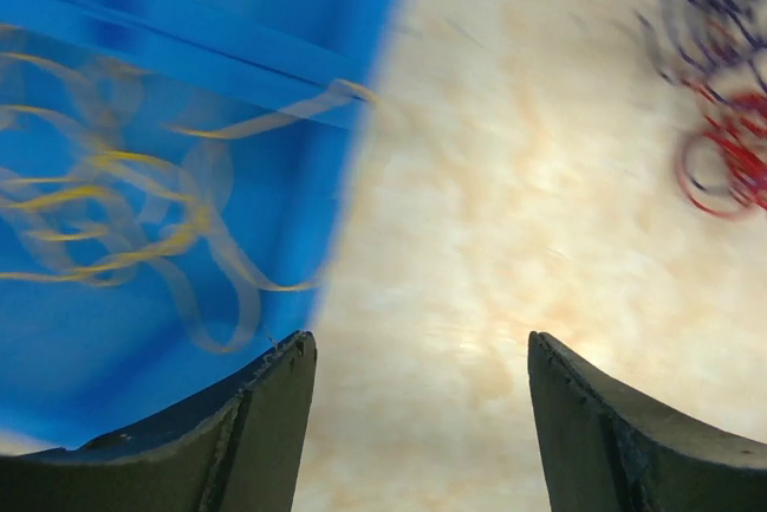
Fingertips: closer than 0.069 m to the blue bin at pixel (x=52, y=361)? Yes or no?
Answer:
No.
